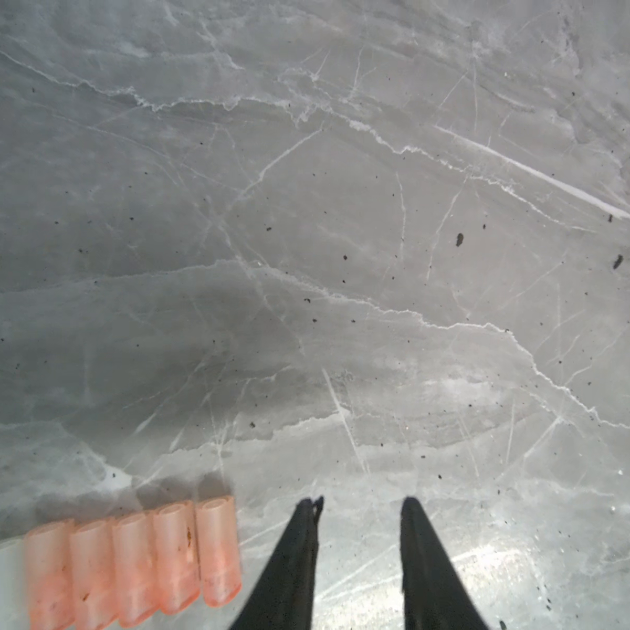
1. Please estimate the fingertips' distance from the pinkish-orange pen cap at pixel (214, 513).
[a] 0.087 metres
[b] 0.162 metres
a
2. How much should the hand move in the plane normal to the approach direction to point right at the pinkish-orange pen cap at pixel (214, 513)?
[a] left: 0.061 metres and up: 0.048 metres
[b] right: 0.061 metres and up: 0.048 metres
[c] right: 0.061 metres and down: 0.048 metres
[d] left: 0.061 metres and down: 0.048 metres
d
